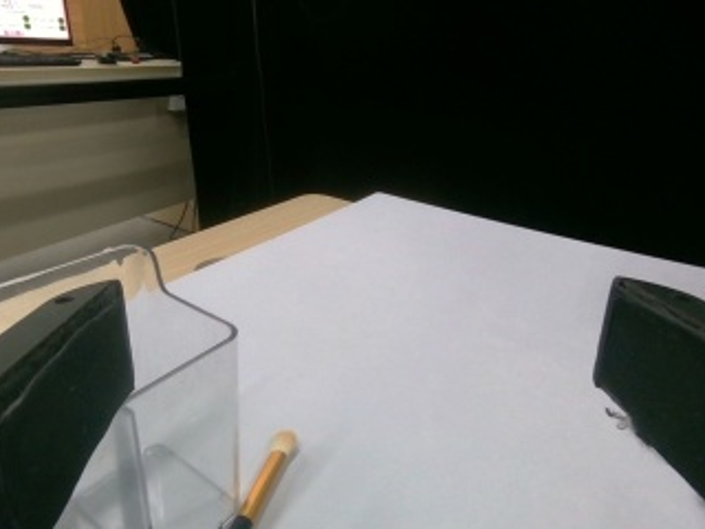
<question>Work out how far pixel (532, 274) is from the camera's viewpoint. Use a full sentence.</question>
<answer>From where the picture was taken, pixel (532, 274) is about 0.43 m away.</answer>
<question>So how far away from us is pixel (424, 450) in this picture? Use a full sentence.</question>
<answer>Seen from the camera, pixel (424, 450) lies at a depth of 0.23 m.</answer>
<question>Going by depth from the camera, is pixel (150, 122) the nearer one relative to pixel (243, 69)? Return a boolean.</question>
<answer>False</answer>
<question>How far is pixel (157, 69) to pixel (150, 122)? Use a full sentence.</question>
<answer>The distance of pixel (157, 69) from pixel (150, 122) is about 0.19 m.</answer>
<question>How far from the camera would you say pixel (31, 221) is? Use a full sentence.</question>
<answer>The estimated depth of pixel (31, 221) from the camera is 1.29 m.</answer>
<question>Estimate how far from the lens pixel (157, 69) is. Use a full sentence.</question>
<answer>In camera coordinates, pixel (157, 69) has a depth of 1.41 m.</answer>
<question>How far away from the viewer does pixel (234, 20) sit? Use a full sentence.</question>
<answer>From the lens, pixel (234, 20) is about 1.23 m away.</answer>
